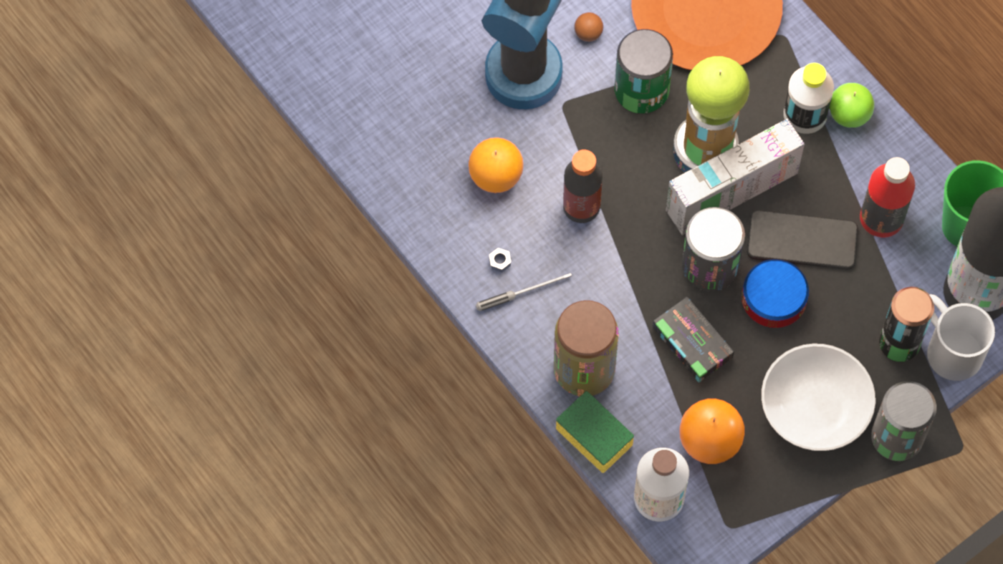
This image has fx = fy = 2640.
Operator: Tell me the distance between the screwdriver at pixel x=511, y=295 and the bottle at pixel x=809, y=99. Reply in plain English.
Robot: Just about 0.46 meters.
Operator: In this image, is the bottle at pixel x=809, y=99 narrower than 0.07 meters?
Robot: Yes.
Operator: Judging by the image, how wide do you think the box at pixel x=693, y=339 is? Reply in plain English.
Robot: Probably around 0.06 meters.
